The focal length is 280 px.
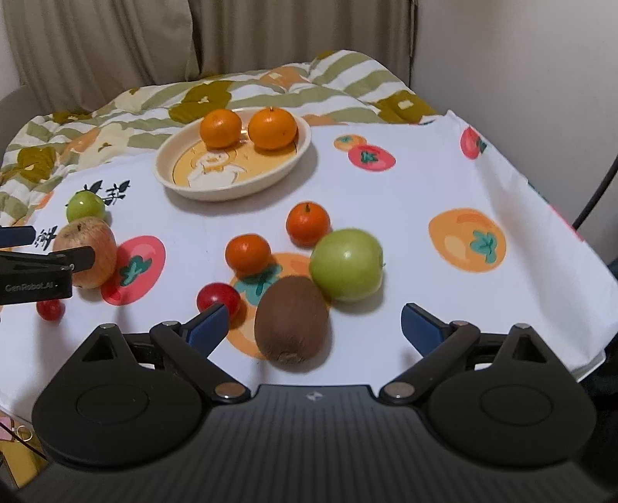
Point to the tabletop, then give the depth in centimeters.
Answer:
(425, 185), 31.3 centimeters

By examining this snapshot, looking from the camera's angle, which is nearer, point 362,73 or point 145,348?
point 145,348

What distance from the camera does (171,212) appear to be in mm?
294

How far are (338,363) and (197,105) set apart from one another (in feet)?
3.25

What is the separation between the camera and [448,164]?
13.49 inches

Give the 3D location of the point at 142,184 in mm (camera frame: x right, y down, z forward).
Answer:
(-229, -72, 335)

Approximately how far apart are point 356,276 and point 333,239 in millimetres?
32

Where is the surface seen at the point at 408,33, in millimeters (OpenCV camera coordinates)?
(467, -997, 1085)

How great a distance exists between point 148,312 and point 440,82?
1307 mm

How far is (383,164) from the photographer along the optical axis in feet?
1.12

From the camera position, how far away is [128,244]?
0.27 meters

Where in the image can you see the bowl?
(192, 190)

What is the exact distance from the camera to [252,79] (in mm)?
1077

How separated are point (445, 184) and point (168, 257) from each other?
0.31 meters

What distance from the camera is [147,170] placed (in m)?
0.36

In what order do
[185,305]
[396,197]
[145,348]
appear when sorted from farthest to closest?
[396,197], [185,305], [145,348]

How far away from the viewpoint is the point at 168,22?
833 mm

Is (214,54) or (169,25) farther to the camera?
(214,54)

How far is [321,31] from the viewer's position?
1.12m
